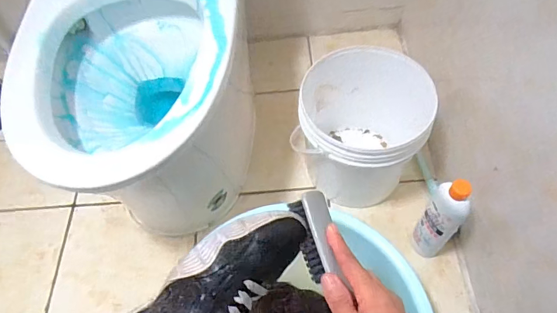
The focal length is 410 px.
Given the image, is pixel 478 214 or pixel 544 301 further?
pixel 478 214

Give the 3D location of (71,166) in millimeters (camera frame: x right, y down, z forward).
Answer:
(-279, 13, 549)

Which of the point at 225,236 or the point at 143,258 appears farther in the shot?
the point at 143,258

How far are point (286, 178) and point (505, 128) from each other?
501 millimetres

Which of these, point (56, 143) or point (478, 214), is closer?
point (56, 143)

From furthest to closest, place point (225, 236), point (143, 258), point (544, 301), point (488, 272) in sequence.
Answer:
1. point (143, 258)
2. point (488, 272)
3. point (544, 301)
4. point (225, 236)

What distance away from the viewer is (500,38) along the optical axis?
0.644 meters

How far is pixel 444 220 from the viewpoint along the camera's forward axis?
0.708m

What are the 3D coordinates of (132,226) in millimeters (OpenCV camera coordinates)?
(-339, 164, 947)

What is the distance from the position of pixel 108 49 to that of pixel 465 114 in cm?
72.0

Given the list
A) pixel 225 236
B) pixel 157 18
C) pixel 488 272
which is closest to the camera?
pixel 225 236

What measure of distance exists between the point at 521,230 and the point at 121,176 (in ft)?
1.947

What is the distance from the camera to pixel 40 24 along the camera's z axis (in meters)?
0.705

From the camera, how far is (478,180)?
2.457 ft

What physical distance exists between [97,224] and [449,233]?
2.467 ft

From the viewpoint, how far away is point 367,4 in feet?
3.714

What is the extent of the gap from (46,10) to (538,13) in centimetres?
78.2

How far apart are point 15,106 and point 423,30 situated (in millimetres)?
883

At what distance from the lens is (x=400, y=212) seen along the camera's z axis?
89.3cm

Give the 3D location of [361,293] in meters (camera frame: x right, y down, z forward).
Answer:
(0.071, 0.118, 0.349)

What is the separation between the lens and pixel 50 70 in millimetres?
678

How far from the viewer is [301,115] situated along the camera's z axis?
75.7cm

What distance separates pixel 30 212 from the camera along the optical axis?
0.967 meters
